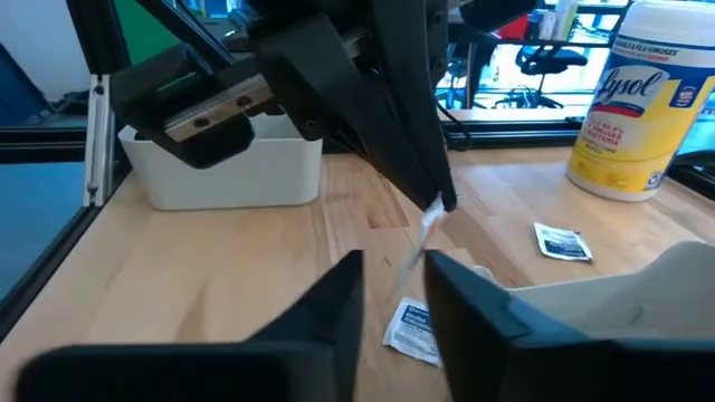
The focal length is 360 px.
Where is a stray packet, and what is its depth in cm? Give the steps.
Location: (562, 245)
Edge pixels: (538, 239), (589, 250)
Size in the image = √((589 − 538)² + (250 − 239)²) = 52 px
Physical size ≈ 5.0 cm
Distance from the camera = focal length × physical size / size in the image = 360 × 5.0 / 52 = 34.6 cm
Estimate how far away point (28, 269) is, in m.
0.297
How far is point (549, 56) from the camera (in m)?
2.901
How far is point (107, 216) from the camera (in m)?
0.369
